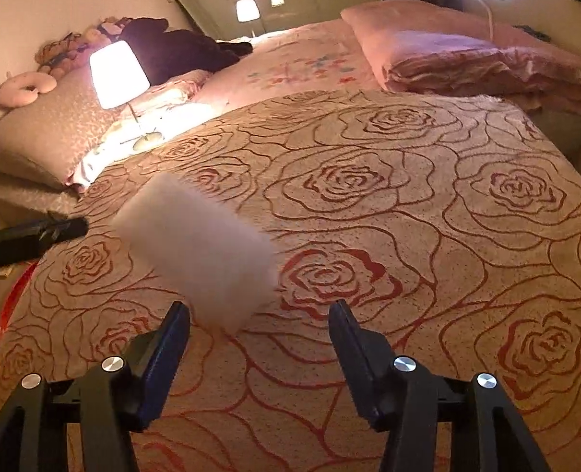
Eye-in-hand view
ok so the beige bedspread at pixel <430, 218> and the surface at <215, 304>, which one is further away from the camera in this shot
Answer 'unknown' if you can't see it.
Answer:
The beige bedspread at pixel <430, 218>
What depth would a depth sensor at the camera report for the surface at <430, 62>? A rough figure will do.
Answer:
21 inches
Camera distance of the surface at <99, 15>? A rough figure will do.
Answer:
52 inches
